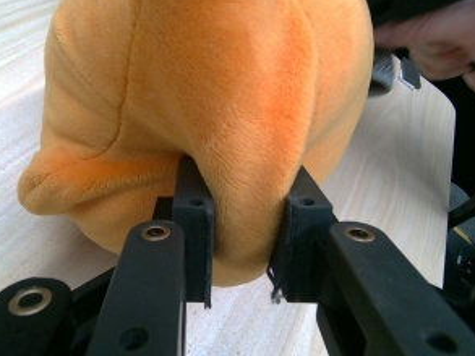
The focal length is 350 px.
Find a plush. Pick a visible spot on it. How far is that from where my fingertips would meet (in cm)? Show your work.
Where the fingertips would meet: pixel (235, 185), depth ≈ 11.4 cm
Plush: pixel (209, 60), depth ≈ 7.4 cm
Ahead = object depth - fingertip depth = 7.4 - 11.4 = -4.0 cm
Right of the fingertips ≈ -0.9 cm
Down from the fingertips ≈ -2.9 cm
Straight-line distance = sqrt(ahead^2 + right^2 + down^2) = sqrt((-4.0)^2 + (-0.9)^2 + (-2.9)^2) = 5.0 cm
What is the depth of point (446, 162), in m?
0.301
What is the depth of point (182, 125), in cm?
8.2
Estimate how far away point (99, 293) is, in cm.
6.8
